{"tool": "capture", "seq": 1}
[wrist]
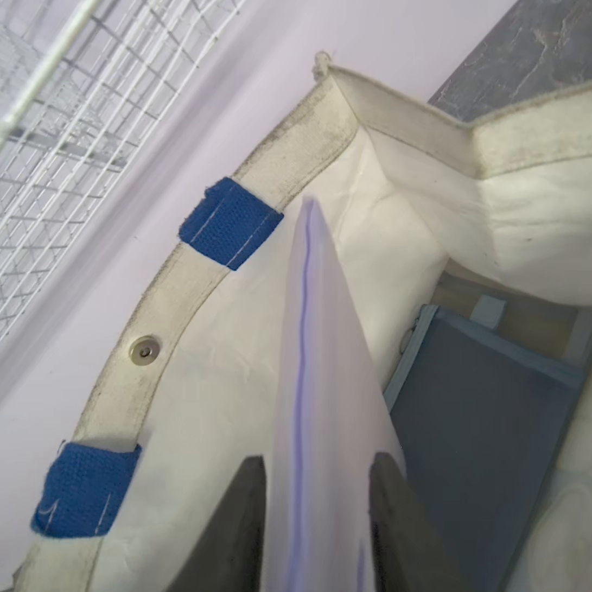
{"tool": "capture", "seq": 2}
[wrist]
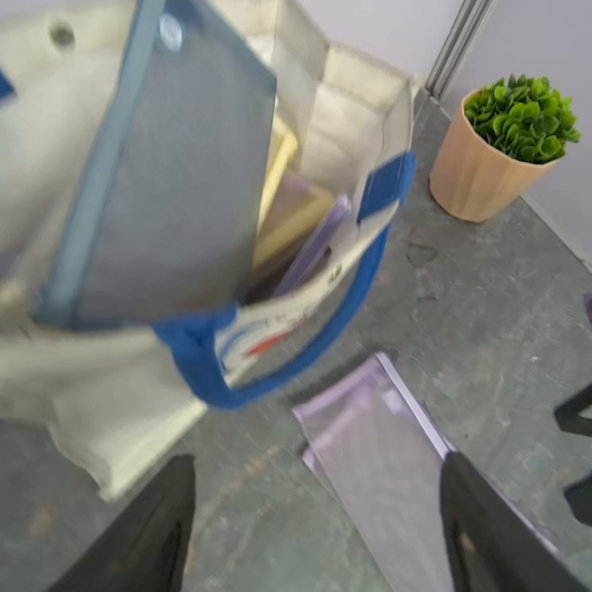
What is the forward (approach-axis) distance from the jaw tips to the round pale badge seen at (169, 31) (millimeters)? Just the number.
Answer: 203
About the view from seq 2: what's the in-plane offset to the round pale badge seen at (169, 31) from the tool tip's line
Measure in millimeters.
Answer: left: 85; up: 109
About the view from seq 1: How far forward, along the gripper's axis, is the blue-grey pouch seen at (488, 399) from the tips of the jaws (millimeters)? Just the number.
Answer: 135
